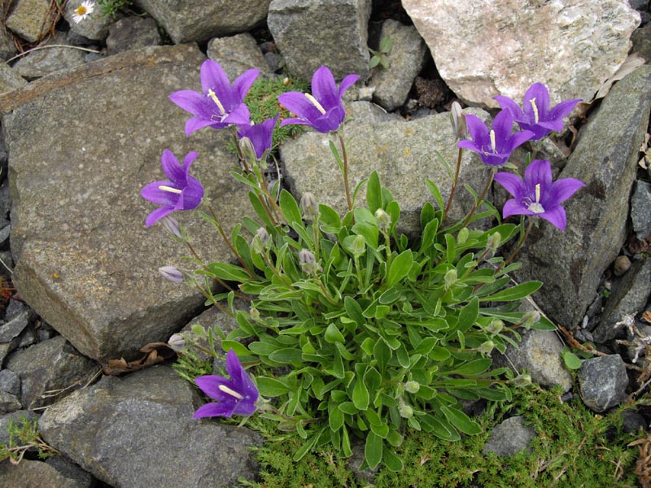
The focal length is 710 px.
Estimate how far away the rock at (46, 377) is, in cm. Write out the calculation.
Edge pixels: (19, 398), (97, 364)
True size: about 6.1 cm
Size in the image = sqrt((97 - 19)^2 + (398 - 364)^2) = 85 px
Distance = focal length * true size / size in the image = 710 * 6.1 / 85 = 51.0 cm
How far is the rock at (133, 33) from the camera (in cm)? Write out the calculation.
Edge pixels: (105, 42), (159, 31)
True size: about 5.0 cm
Size in the image = sqrt((159 - 105)^2 + (42 - 31)^2) = 55 px
Distance = focal length * true size / size in the image = 710 * 5.0 / 55 = 64.5 cm
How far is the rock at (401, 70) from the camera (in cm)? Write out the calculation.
Edge pixels: (407, 25), (387, 110)
True size: about 7.8 cm
Size in the image = sqrt((407 - 387)^2 + (110 - 25)^2) = 87 px
Distance = focal length * true size / size in the image = 710 * 7.8 / 87 = 63.7 cm
